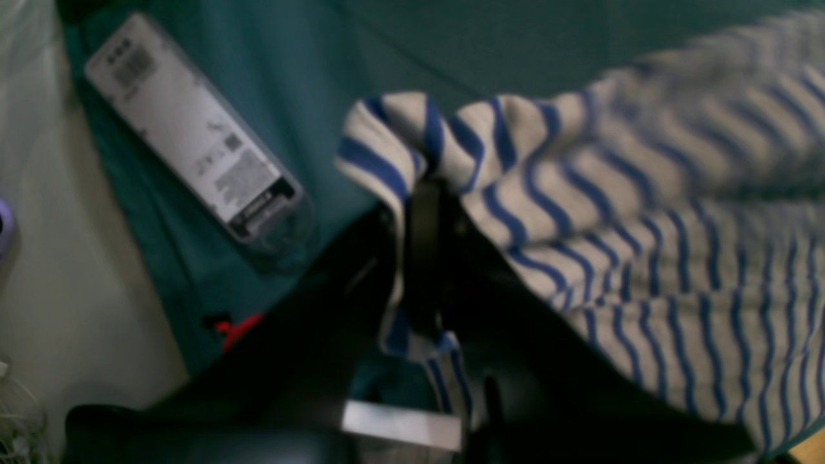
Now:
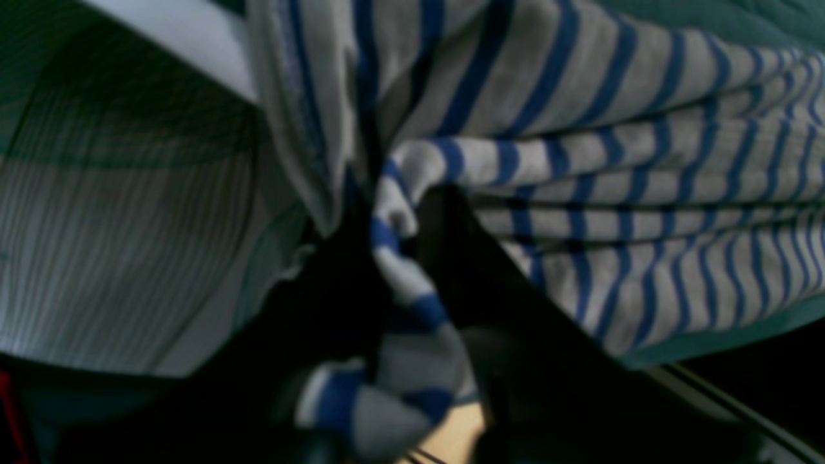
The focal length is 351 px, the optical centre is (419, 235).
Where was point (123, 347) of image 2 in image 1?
out of view
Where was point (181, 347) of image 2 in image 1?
out of view
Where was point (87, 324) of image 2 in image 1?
out of view
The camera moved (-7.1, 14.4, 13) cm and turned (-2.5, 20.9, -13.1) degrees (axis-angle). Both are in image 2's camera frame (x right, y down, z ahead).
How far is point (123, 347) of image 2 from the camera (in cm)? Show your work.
Match in image 1: out of view, so can't triangulate
Depth ≈ 10.3 cm
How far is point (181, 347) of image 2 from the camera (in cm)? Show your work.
Match in image 1: out of view, so can't triangulate
Depth ≈ 10.9 cm
